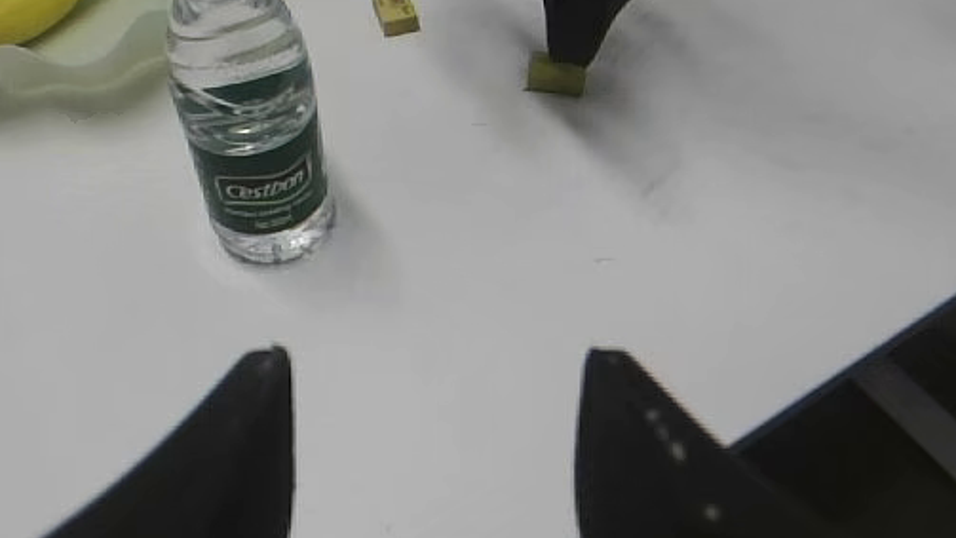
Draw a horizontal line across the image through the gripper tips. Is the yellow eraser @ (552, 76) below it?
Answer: No.
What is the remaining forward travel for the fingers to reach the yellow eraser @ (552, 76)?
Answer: I'd say 15.4 inches.
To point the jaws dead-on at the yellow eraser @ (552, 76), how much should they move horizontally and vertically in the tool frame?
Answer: It's 2.8 inches to the right and 2.4 inches down.
